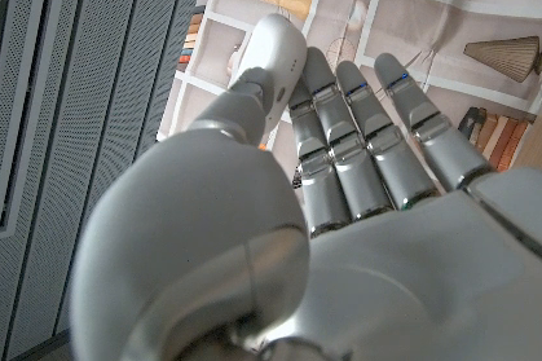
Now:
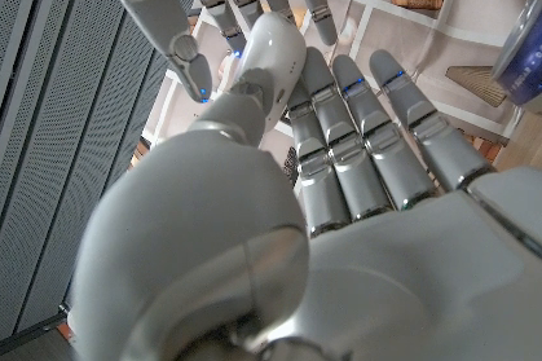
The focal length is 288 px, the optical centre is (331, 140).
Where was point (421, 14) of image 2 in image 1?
out of view
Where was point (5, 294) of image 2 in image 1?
[41, 300]
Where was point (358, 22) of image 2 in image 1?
[368, 5]
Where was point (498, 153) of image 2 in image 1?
[525, 131]
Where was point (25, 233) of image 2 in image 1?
[54, 241]
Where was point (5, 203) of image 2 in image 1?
[33, 214]
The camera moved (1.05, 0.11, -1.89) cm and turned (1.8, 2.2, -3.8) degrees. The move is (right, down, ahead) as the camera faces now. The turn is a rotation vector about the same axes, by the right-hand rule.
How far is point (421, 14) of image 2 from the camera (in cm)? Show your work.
In image 1: out of view, so can't triangulate
Depth ≈ 61.1 cm
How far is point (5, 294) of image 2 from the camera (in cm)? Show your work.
In image 1: (41, 300)
Lens distortion: small, but non-square pixels can throw off triangulation
Depth ≈ 135.8 cm
